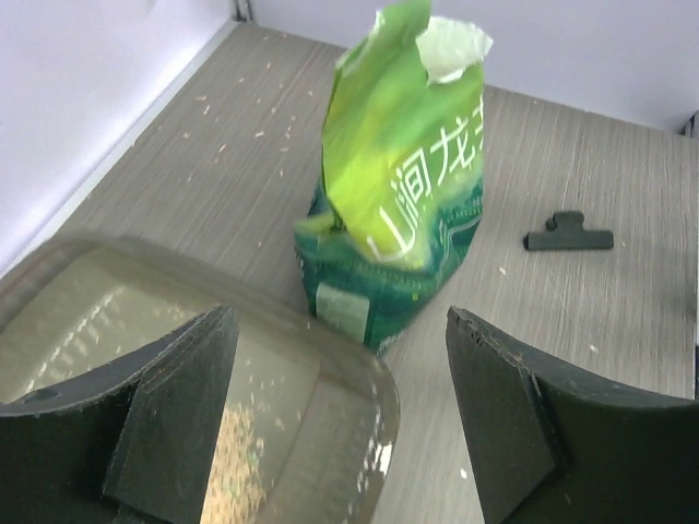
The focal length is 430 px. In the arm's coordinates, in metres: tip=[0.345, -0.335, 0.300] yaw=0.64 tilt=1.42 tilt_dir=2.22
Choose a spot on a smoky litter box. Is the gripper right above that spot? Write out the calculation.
Smoky litter box: pixel (309, 428)
Where the gripper would land: (351, 427)
Offset right in the image ≈ -0.031 m
Offset up in the image ≈ 0.000 m
Image right, in the arm's axes = (cos(yaw), sin(yaw)) = (cos(0.64), sin(0.64)) = (0.802, 0.597)
Image up, in the arm's axes = (-sin(yaw), cos(yaw)) = (-0.597, 0.802)
Move = offset right × image right + offset up × image up = -0.031 × (0.802, 0.597) + 0.000 × (-0.597, 0.802) = (-0.025, -0.019) m
Target = tip + move = (0.345, -0.335) + (-0.025, -0.019) = (0.320, -0.354) m
Distance to move = √((-0.025)² + (-0.019)²) = 0.031 m
Lined up (within 0.02 m)? 0.031 ≥ 0.02, so no
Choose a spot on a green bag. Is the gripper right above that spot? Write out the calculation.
Green bag: pixel (384, 235)
Where the gripper would land: (351, 427)
Offset right in the image ≈ 0.024 m
Offset up in the image ≈ 0.092 m
Image right, in the arm's axes = (cos(yaw), sin(yaw)) = (cos(0.64), sin(0.64)) = (0.802, 0.597)
Image up, in the arm's axes = (-sin(yaw), cos(yaw)) = (-0.597, 0.802)
Move = offset right × image right + offset up × image up = 0.024 × (0.802, 0.597) + 0.092 × (-0.597, 0.802) = (-0.036, 0.088) m
Target = tip + move = (0.345, -0.335) + (-0.036, 0.088) = (0.309, -0.247) m
Distance to move = √((-0.036)² + 0.088²) = 0.095 m
Lined up (within 0.02 m)? 0.095 ≥ 0.02, so no
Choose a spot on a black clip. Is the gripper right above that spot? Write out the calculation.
Black clip: pixel (564, 234)
Where the gripper would land: (351, 427)
Offset right in the image ≈ 0.244 m
Offset up in the image ≈ 0.219 m
Image right, in the arm's axes = (cos(yaw), sin(yaw)) = (cos(0.64), sin(0.64)) = (0.802, 0.597)
Image up, in the arm's axes = (-sin(yaw), cos(yaw)) = (-0.597, 0.802)
Move = offset right × image right + offset up × image up = 0.244 × (0.802, 0.597) + 0.219 × (-0.597, 0.802) = (0.065, 0.321) m
Target = tip + move = (0.345, -0.335) + (0.065, 0.321) = (0.410, -0.014) m
Distance to move = √(0.065² + 0.321²) = 0.328 m
Lined up (within 0.02 m)? 0.328 ≥ 0.02, so no
